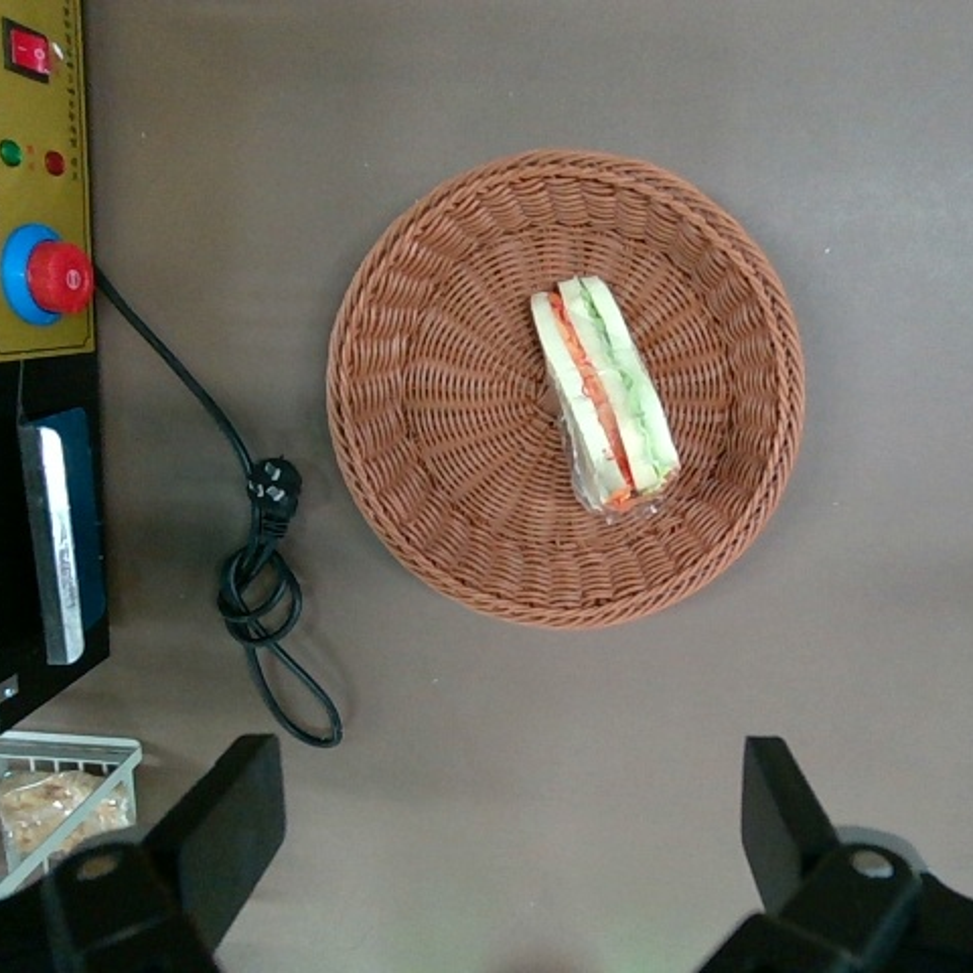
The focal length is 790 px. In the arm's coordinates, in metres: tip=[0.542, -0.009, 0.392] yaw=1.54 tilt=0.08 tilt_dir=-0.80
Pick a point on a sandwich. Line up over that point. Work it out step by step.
Sandwich: at (605, 394)
Going straight down, the gripper lands at: (581, 472)
Gap right in the picture ≈ 0.014 m
Gap up in the picture ≈ 0.045 m
Picture right, in the arm's axes = (cos(yaw), sin(yaw)) = (cos(1.54), sin(1.54)) = (0.031, 1.000)
Picture up, in the arm's axes = (-sin(yaw), cos(yaw)) = (-1.000, 0.031)
Move = gap right · picture right + gap up · picture up = 0.014 · (0.031, 1.000) + 0.045 · (-1.000, 0.031) = (-0.045, 0.015) m
Target = tip + move = (0.542, -0.009) + (-0.045, 0.015) = (0.497, 0.006) m
Distance to move = √((-0.045)² + 0.015²) = 0.047 m
Lined up before moving (within 0.02 m)? 0.047 ≥ 0.02, so no
